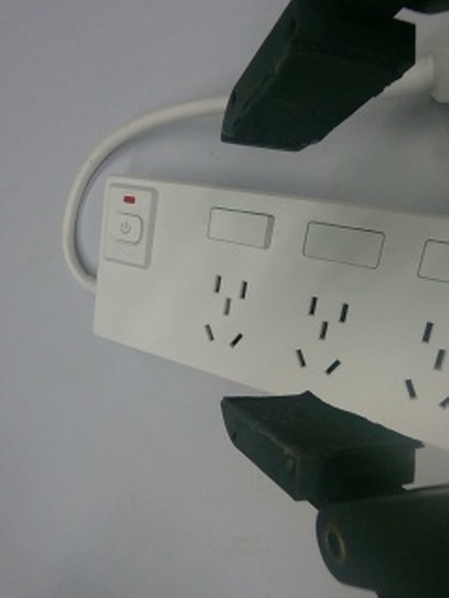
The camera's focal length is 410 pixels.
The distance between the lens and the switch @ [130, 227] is 20 centimeters.
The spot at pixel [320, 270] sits 16 centimeters from the camera.
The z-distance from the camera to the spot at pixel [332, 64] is 7 centimeters.
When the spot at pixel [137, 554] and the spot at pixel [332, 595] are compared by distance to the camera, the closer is the spot at pixel [332, 595].
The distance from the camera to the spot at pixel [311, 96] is 8 centimeters.
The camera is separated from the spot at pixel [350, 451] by 7 centimeters.
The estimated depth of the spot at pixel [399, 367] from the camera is 16 centimeters.
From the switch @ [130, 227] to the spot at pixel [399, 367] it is 13 centimeters.
